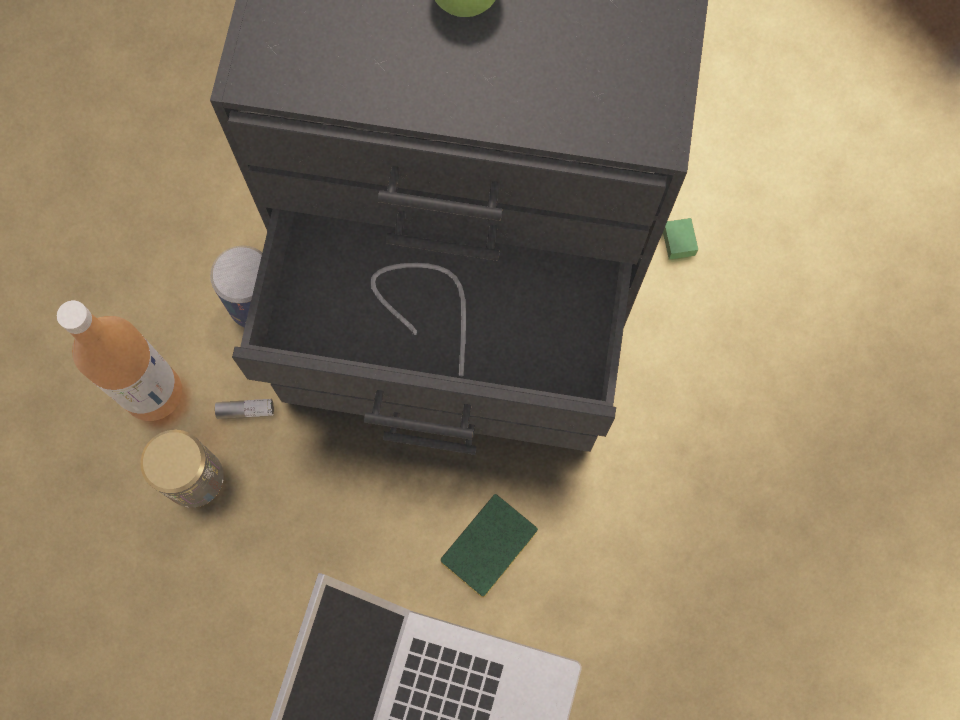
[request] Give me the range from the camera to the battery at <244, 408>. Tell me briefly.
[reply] Along the camera's viewing axis, the battery at <244, 408> is 1.4 m out.
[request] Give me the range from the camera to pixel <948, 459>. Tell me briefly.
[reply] Along the camera's viewing axis, pixel <948, 459> is 1.4 m out.
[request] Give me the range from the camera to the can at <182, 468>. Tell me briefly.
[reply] Along the camera's viewing axis, the can at <182, 468> is 1.3 m out.
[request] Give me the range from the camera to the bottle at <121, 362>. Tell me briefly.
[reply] Along the camera's viewing axis, the bottle at <121, 362> is 1.2 m out.
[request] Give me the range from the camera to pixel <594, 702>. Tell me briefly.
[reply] Along the camera's viewing axis, pixel <594, 702> is 1.3 m out.
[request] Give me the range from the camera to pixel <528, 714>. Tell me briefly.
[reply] Along the camera's viewing axis, pixel <528, 714> is 1.3 m out.
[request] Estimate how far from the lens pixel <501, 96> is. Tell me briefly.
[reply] The depth of pixel <501, 96> is 1.0 m.
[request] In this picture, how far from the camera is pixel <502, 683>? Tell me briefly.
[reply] Relative to the camera, pixel <502, 683> sits at a depth of 1.3 m.
